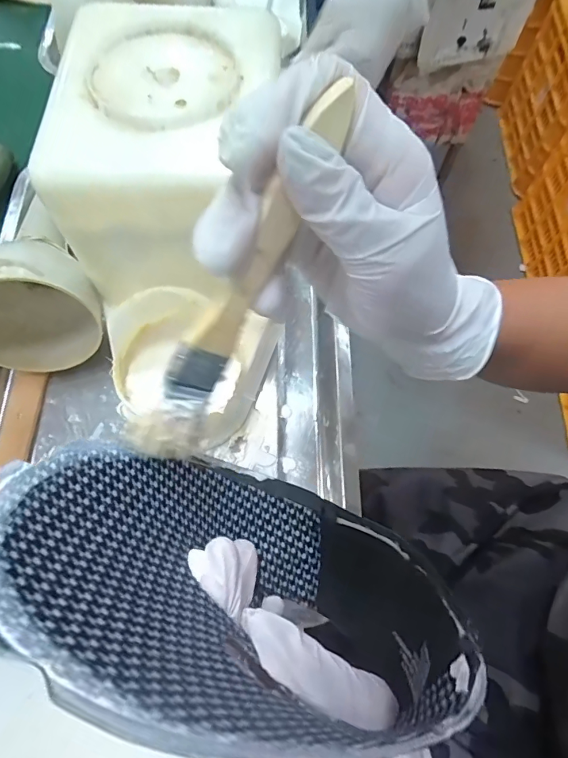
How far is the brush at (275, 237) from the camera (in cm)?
16.2
